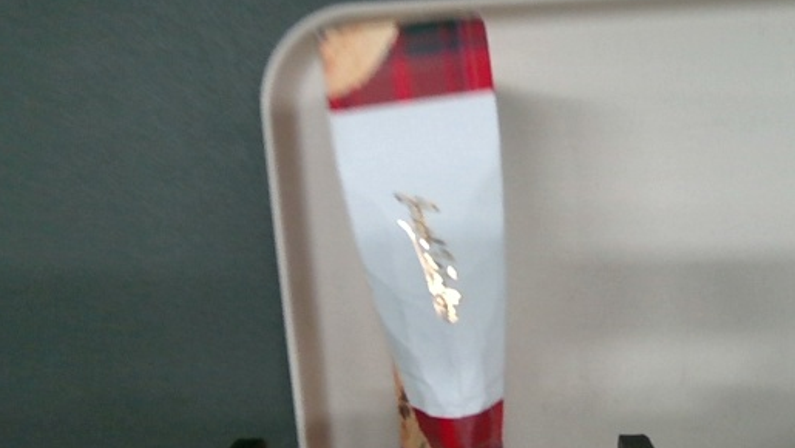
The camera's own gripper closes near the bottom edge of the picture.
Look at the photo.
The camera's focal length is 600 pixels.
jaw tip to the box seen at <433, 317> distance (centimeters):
3.9
